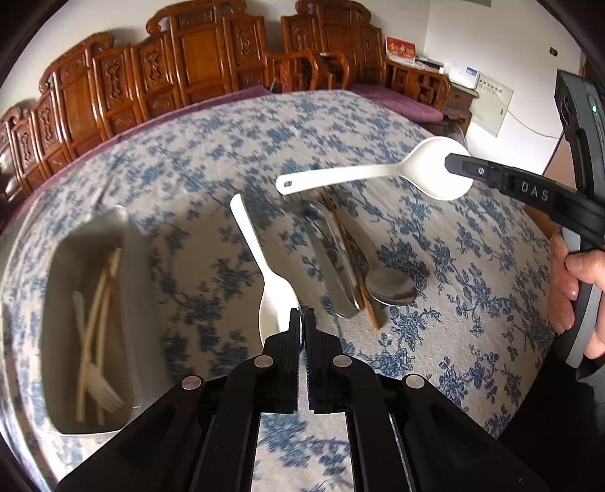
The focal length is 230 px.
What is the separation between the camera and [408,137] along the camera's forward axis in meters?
0.402

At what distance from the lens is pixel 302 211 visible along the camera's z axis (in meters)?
0.251

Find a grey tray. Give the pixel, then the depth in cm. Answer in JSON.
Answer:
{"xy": [129, 265], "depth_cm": 15.0}

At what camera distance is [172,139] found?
385 millimetres

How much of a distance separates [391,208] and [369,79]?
57.35 inches

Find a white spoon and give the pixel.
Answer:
[265, 273]

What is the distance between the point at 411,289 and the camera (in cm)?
17.9

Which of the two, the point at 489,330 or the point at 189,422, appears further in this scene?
the point at 489,330

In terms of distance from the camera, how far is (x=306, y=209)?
0.254m

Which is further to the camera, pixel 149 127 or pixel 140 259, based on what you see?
pixel 149 127

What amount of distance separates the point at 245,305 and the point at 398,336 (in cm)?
12.9

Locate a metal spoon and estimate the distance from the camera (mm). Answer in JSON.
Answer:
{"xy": [390, 290], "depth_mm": 183}

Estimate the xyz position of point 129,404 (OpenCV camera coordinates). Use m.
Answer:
(-0.143, 0.122, 0.123)

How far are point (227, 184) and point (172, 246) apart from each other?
0.364 ft

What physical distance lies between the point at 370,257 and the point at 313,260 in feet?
0.182

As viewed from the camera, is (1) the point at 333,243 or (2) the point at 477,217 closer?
(1) the point at 333,243

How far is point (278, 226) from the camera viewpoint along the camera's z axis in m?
0.239

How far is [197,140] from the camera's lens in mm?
368

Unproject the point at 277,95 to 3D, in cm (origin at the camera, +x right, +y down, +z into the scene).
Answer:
(-7.0, -46.3, 54.7)

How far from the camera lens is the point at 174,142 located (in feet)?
1.232
